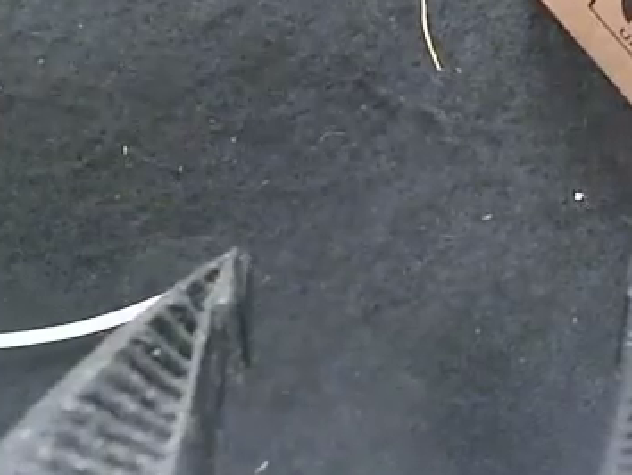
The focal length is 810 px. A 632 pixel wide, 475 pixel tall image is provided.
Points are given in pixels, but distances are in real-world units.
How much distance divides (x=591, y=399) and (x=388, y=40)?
94 millimetres

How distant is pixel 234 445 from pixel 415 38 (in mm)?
103

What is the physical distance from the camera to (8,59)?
0.651ft

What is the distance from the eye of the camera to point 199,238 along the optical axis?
188 millimetres

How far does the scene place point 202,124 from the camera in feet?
0.633

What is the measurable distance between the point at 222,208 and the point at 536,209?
0.238 feet

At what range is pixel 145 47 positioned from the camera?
0.647 feet

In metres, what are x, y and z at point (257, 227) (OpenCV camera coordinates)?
(-0.013, -0.002, 0.188)

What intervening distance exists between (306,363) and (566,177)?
7.3 centimetres

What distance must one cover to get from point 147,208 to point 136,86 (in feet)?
0.100

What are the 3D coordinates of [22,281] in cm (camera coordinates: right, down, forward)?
(-6.7, 1.0, 18.8)

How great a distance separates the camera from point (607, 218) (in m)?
0.184

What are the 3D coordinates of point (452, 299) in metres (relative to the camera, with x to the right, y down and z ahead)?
(0.031, 0.014, 0.182)

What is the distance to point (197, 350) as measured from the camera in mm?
110

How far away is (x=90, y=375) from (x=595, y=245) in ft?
0.399

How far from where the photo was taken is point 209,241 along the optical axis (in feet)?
0.615

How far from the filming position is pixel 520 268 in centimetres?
18.3

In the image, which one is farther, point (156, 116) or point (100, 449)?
point (156, 116)

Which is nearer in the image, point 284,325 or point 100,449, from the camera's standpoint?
point 100,449

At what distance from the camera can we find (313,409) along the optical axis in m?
0.180
